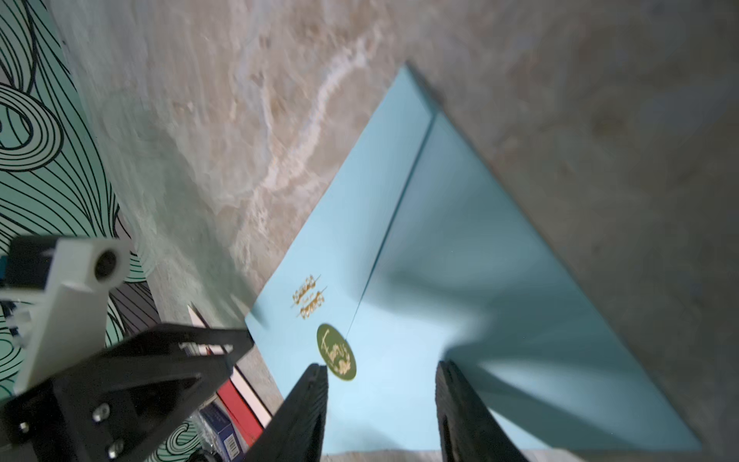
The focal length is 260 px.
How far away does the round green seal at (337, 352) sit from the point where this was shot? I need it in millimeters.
139 mm.
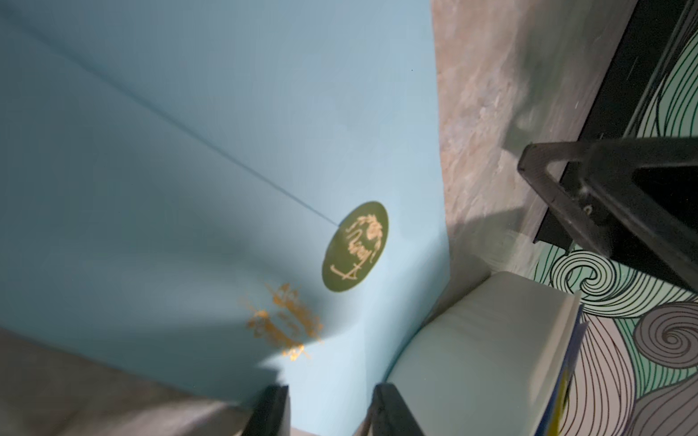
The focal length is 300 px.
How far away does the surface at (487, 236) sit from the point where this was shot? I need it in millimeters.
232 mm.
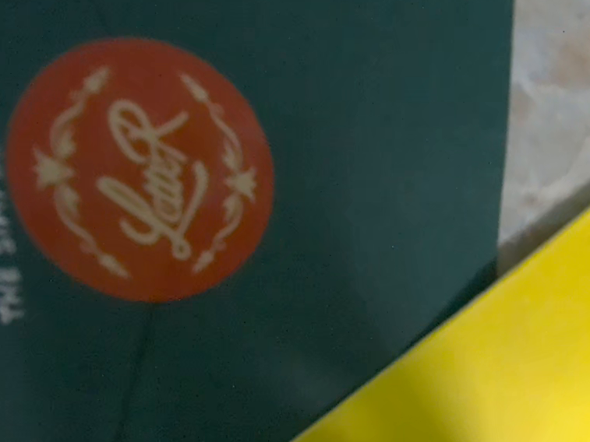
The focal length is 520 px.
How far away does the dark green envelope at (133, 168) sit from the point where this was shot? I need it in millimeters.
76 mm.
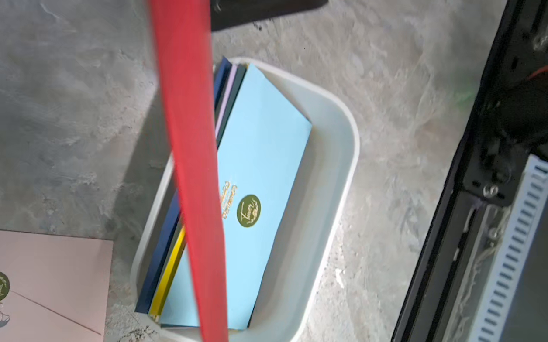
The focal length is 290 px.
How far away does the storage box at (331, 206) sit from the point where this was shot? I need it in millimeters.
291 mm.
